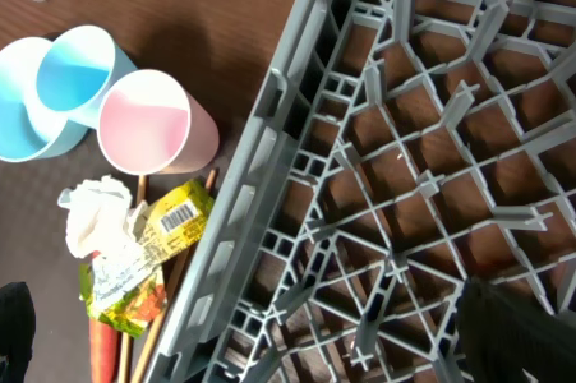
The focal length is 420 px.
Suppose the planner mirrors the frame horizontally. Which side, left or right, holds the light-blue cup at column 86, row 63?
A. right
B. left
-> A.
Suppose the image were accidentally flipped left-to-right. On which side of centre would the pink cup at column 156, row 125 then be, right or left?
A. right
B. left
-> A.
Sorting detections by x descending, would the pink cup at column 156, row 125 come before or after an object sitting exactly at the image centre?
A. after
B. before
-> A.
